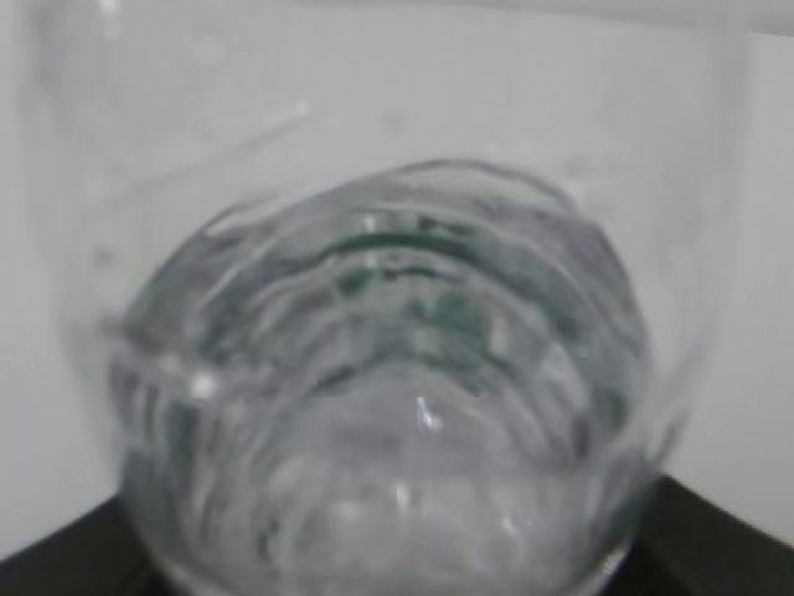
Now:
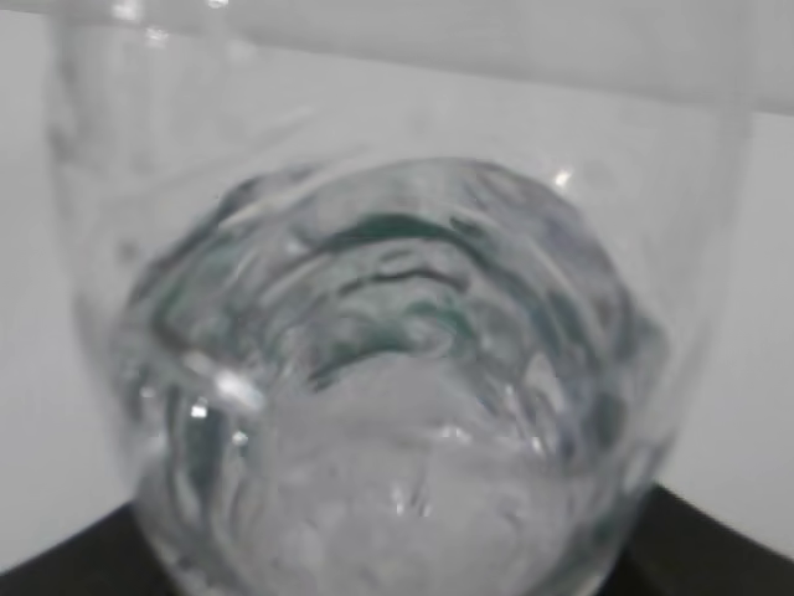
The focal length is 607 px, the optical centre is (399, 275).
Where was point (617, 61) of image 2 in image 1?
out of view
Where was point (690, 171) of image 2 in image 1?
[696, 93]
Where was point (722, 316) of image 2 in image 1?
[756, 259]
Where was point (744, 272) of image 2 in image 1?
[776, 205]
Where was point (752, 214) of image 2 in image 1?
[775, 137]
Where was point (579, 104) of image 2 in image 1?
[561, 25]
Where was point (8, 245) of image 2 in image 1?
out of view
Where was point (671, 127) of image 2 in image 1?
[669, 45]
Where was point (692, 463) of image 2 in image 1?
[743, 455]
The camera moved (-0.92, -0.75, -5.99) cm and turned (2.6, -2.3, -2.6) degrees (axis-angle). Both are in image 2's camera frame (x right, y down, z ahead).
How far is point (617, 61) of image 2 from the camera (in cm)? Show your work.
In image 1: out of view, so can't triangulate
Estimated depth ≈ 42.5 cm
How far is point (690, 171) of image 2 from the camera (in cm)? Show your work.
In image 1: (696, 93)
Lens distortion: small
With the camera's turn undone = (696, 93) rotated by (-2.6, 2.3, 2.6) degrees = (730, 133)
Disparity in x = 730 - 690 = 40 px
Pixels from centre = 730 - 399 = 331 px
Depth = (focal length * move right - pixels from centre * move ahead) / disparity = (607 * (-0.92) - 331 * (-5.99)) / 40 = (-558.44 - (-1982.69)) / 40 = 1424.25 / 40 = 35.6 cm
